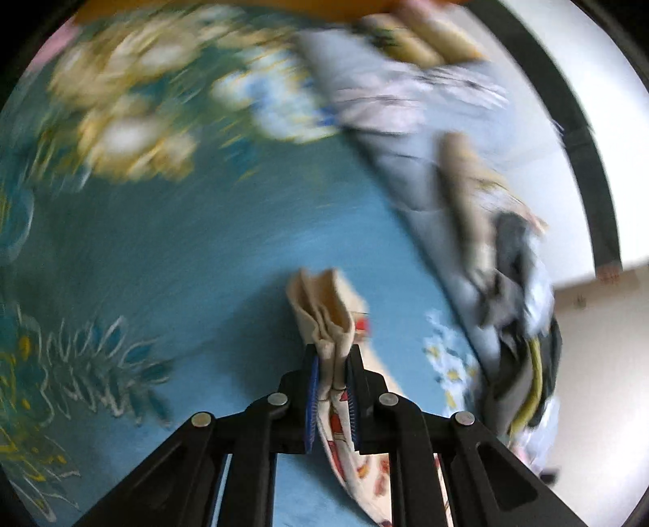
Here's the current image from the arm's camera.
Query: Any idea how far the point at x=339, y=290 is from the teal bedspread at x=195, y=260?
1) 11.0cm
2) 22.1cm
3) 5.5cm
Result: 1
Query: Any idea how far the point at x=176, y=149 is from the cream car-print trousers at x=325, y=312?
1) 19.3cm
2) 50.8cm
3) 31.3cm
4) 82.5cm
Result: 1
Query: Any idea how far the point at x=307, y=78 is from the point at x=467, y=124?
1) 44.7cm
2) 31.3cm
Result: 1
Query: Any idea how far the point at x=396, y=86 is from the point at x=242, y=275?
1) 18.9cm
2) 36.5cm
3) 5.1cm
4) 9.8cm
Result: 2
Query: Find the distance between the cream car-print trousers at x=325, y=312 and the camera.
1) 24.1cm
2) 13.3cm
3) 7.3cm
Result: 2
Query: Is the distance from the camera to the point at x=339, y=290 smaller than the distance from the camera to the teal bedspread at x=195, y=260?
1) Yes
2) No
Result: 1
